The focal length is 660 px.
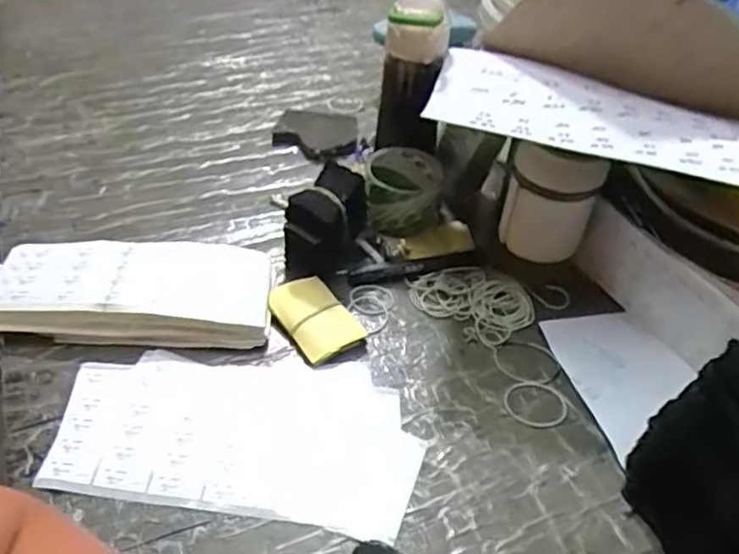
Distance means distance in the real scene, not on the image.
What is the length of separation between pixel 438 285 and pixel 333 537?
28.0 centimetres

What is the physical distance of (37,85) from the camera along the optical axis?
2.886ft

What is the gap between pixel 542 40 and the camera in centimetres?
66.4

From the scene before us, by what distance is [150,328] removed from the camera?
1.915ft

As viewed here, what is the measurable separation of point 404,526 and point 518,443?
4.93 inches

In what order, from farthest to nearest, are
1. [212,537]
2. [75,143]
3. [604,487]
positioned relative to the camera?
[75,143]
[604,487]
[212,537]

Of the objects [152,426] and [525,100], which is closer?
[152,426]

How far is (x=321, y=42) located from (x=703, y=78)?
23.85 inches

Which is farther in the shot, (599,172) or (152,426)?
(599,172)

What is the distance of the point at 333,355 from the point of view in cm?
59.5

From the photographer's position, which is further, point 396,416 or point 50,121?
point 50,121

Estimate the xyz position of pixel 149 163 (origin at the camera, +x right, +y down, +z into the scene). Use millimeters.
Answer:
(-272, -140, 795)

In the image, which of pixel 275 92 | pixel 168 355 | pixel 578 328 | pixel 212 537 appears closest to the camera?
pixel 212 537

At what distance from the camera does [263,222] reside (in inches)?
28.61

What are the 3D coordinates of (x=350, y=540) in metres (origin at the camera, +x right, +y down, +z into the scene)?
(-0.014, 0.191, 0.477)

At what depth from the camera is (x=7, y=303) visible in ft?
1.865

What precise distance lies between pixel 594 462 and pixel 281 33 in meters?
0.862

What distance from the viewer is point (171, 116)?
0.880m

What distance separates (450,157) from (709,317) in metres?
0.306

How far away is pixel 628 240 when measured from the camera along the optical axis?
61.9 centimetres

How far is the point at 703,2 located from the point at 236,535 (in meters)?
0.599

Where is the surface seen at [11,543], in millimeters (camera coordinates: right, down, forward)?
(-178, 133, 317)

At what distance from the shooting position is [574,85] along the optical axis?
2.136 feet
